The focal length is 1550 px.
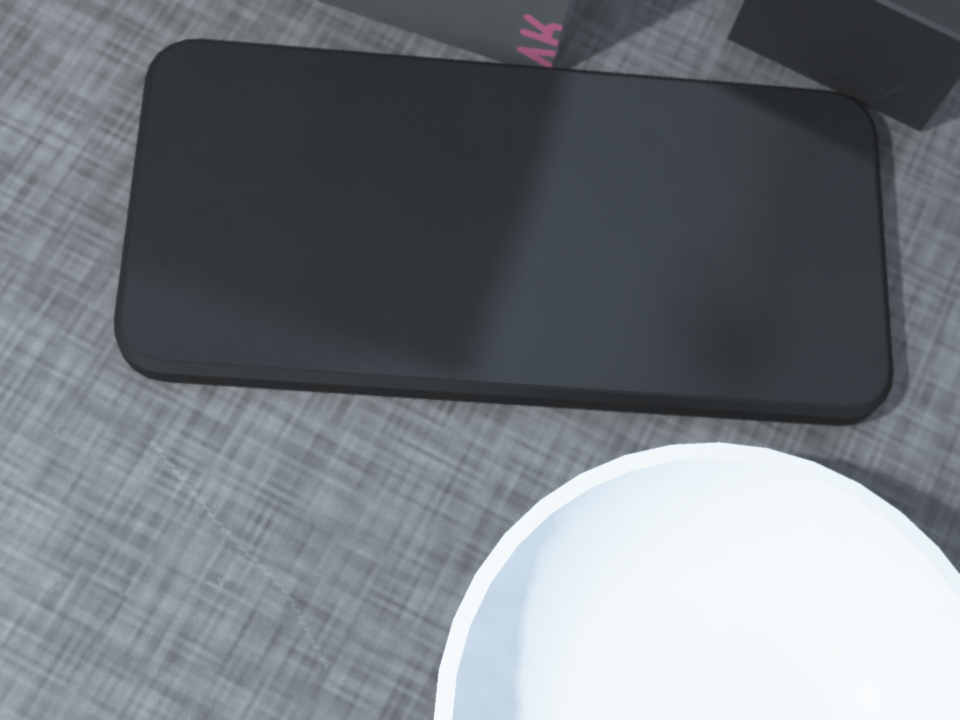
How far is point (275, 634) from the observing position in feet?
0.94

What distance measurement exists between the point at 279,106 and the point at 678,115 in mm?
83

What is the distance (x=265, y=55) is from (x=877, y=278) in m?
0.13

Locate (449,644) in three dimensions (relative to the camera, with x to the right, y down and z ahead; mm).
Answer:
(-5, 48, 262)

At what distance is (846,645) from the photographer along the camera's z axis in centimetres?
28.9

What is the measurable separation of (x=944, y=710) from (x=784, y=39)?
144 mm

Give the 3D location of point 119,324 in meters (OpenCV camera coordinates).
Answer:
(-0.069, -0.007, 0.298)

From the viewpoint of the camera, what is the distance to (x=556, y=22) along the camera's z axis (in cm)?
31.5

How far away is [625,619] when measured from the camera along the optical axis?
290 mm

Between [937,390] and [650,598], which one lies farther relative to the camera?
[937,390]

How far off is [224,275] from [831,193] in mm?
126

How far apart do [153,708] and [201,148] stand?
11.0 centimetres

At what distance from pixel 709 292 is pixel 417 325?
2.34 inches

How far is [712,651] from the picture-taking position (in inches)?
11.41

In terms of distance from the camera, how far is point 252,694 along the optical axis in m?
0.28

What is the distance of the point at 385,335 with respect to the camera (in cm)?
30.2

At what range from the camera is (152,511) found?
0.29 meters

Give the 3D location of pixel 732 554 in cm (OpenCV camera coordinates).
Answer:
(4.7, 3.7, 29.2)

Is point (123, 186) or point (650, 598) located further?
point (123, 186)

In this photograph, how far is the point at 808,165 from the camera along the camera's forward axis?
324 millimetres
